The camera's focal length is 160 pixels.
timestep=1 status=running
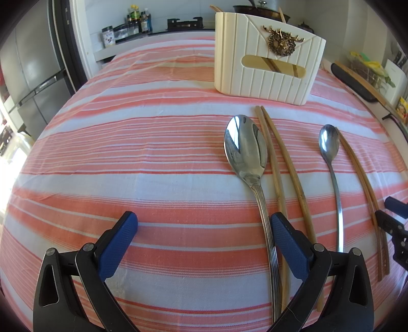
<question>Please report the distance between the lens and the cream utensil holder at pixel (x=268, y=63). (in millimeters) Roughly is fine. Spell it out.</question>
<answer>one hundred fifty-nine millimetres</answer>
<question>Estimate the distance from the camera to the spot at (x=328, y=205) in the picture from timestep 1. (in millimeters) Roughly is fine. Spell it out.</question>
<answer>one hundred eight millimetres</answer>
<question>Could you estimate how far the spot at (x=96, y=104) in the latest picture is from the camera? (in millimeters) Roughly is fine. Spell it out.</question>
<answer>two hundred nine millimetres</answer>
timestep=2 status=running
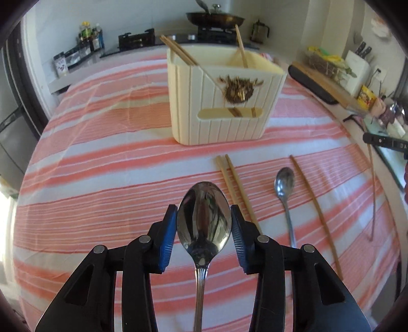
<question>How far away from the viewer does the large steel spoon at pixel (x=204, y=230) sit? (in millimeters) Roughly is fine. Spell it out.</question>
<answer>ninety-one millimetres</answer>
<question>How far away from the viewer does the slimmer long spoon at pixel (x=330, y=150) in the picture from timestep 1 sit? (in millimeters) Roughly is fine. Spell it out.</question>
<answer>one hundred thirty-six millimetres</answer>
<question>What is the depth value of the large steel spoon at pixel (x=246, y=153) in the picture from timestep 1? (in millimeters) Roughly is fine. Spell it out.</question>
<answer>one hundred twenty-eight millimetres</answer>
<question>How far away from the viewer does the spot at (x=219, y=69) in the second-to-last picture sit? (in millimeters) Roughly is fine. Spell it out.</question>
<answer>one hundred eighty-four millimetres</answer>
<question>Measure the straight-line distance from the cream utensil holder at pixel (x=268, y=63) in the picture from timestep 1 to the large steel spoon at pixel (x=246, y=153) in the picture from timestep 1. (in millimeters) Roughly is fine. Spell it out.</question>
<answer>one hundred thirty-six millimetres</answer>
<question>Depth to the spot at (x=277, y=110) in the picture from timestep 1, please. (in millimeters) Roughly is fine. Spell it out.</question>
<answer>one hundred eighty-nine millimetres</answer>
